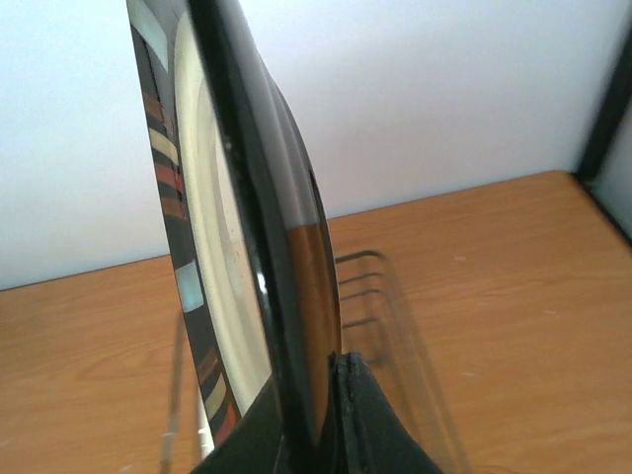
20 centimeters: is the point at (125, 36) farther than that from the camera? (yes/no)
yes
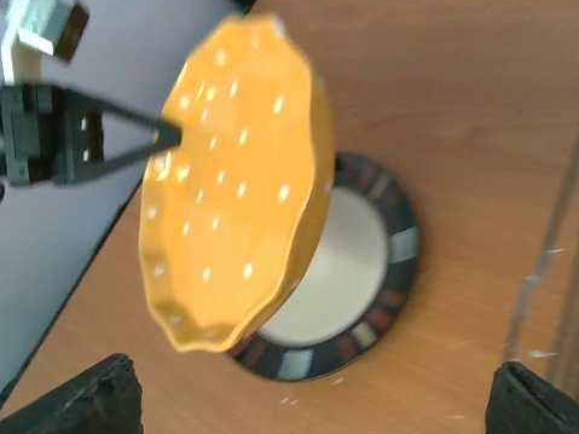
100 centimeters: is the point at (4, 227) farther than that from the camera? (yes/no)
no
